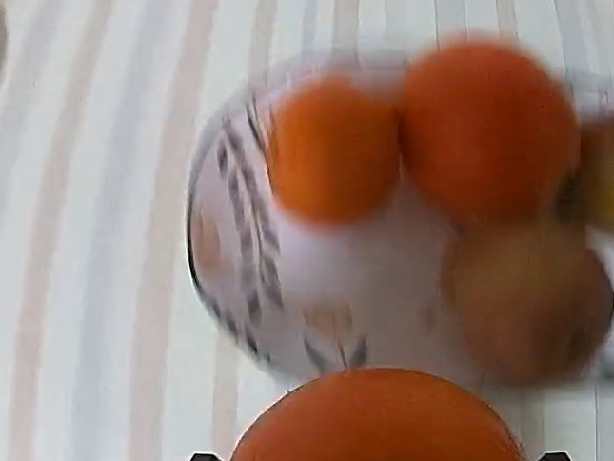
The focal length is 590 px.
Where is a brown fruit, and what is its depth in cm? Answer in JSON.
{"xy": [527, 290], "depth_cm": 20.2}
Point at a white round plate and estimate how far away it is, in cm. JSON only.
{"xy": [311, 299], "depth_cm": 25.6}
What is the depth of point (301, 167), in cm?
21.7
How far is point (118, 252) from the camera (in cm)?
25.8
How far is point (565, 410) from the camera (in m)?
0.268
